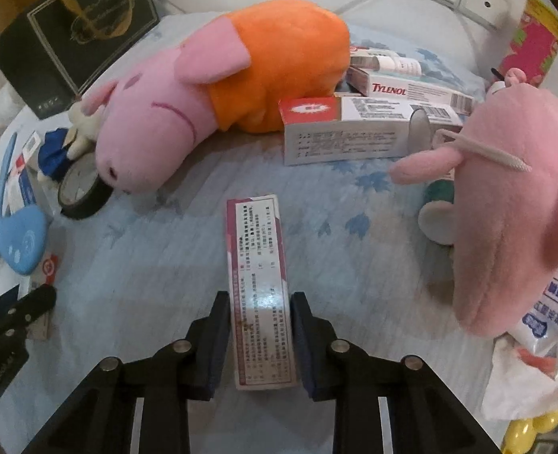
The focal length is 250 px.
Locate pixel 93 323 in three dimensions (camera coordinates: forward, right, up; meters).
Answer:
(0.119, -0.121, -0.063)

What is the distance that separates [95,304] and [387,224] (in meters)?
0.197

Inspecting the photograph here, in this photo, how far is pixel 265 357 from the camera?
99mm

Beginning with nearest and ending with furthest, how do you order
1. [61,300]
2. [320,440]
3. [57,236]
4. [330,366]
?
[330,366], [320,440], [61,300], [57,236]

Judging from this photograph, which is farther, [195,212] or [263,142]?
[263,142]

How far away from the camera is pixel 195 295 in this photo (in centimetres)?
12.9

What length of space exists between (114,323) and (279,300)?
0.347ft

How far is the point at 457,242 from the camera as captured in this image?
8.7cm

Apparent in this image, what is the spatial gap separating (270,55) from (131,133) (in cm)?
8.6

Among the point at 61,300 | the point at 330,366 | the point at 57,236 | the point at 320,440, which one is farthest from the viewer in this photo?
the point at 57,236

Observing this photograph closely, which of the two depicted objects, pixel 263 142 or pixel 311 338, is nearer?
pixel 311 338

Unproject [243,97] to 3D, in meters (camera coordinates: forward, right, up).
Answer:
(0.125, -0.019, 0.073)

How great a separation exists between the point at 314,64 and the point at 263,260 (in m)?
0.117

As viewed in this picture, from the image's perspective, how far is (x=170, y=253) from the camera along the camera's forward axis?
13.9 centimetres

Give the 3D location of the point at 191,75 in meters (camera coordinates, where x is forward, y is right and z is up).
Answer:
(0.107, -0.045, 0.081)

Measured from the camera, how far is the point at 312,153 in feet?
0.494

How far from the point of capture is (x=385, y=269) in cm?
13.3

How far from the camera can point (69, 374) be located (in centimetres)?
10.2

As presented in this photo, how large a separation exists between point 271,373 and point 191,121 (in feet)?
0.442

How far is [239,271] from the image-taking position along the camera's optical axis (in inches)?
4.61

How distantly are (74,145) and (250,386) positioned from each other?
0.220m

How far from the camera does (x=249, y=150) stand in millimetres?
168

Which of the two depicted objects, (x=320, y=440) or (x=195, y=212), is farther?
(x=195, y=212)
